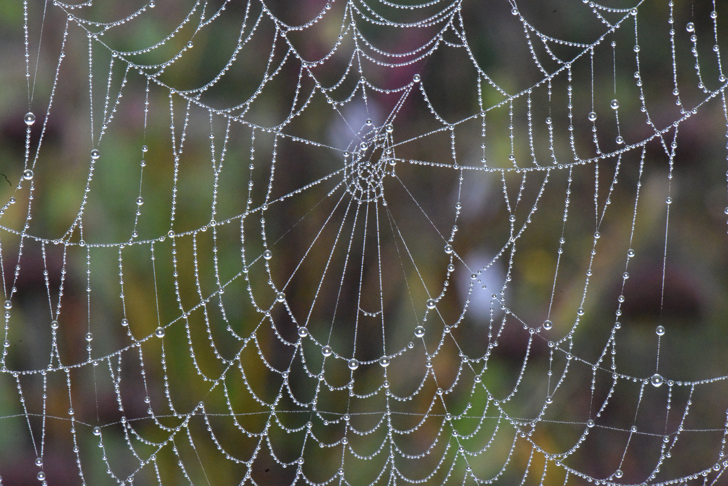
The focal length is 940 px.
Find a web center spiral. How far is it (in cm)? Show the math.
Location: (367, 168)
Opposite edges: (358, 201), (378, 133)
Apparent size = √((378 − 358)² + (201 − 133)²) = 71 px
True size ≈ 2.2 cm
Distance from the camera = focal length × true size / apparent size = 940 × 2.2 / 71 = 29.1 cm
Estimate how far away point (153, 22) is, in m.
0.287
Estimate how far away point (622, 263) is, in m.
0.300
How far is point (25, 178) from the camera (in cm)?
28.4
